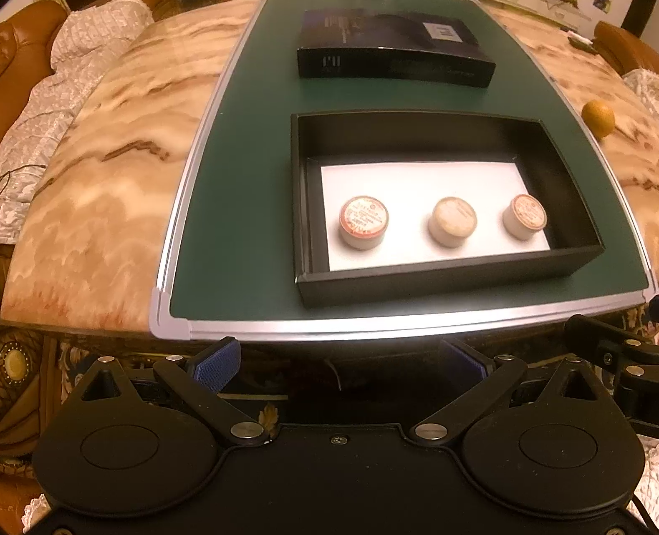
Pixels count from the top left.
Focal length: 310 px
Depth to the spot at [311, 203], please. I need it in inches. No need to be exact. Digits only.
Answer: 11
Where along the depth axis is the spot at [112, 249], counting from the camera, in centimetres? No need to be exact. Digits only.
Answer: 28
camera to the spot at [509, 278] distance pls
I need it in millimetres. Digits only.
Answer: 228
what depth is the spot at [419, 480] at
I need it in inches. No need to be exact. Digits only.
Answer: 2
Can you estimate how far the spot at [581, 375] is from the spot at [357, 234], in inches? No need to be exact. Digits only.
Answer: 7
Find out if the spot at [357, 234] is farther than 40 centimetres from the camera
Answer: No
